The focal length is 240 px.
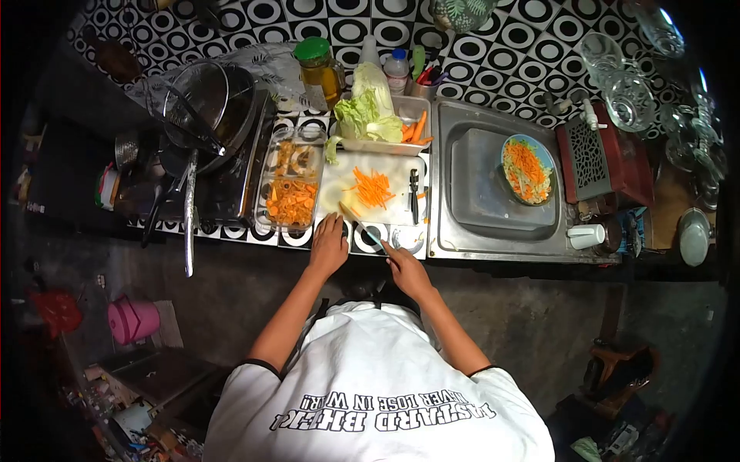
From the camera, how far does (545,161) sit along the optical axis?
0.544 metres

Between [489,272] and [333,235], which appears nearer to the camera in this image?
[333,235]

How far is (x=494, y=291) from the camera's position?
1.398 m

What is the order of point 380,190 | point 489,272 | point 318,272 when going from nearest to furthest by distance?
point 318,272, point 380,190, point 489,272

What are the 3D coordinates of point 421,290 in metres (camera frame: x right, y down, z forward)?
(0.108, 0.124, 0.492)

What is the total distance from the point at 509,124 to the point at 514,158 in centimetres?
24.7

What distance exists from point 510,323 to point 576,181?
1.101 meters

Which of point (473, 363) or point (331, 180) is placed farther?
point (331, 180)

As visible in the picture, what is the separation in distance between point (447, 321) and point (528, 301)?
1.391 meters

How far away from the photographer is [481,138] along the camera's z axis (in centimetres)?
61.7

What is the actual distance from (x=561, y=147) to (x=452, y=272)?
3.434 ft

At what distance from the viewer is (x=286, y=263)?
1.371m

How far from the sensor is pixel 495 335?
4.216ft

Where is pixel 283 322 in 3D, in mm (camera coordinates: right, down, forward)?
(-169, 174, 411)

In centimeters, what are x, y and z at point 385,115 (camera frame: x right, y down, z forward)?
(3.5, -28.2, 52.8)

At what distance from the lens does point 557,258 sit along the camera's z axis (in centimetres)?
62.4

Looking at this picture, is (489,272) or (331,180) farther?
(489,272)

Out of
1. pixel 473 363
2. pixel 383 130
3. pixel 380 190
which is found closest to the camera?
pixel 473 363

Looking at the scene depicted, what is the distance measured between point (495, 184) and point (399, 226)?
0.988 feet

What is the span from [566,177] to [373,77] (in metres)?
0.733

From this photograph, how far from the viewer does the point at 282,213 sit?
1.979 feet

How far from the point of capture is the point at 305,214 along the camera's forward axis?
23.93 inches

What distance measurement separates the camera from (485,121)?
2.161 feet
